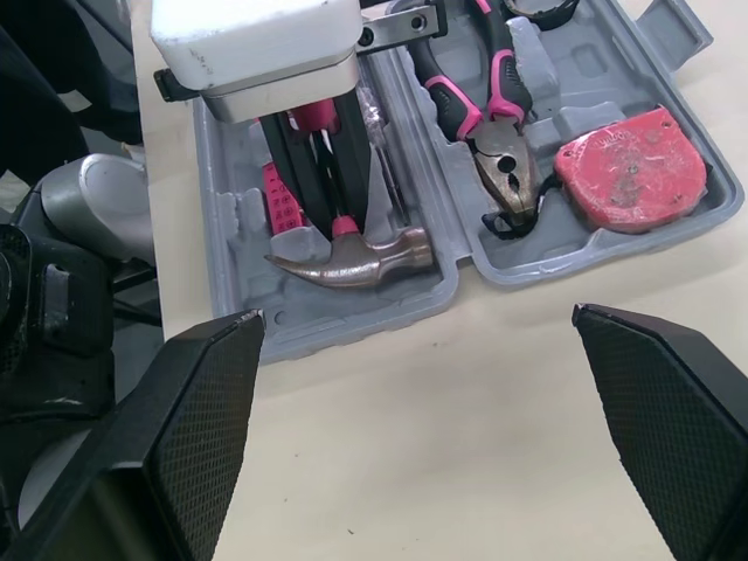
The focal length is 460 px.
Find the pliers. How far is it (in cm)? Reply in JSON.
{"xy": [503, 146], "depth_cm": 22.9}
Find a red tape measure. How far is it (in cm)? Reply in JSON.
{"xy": [631, 171], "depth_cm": 20.7}
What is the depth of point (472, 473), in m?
0.19
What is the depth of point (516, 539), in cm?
17.8
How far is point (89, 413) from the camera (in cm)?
32.9
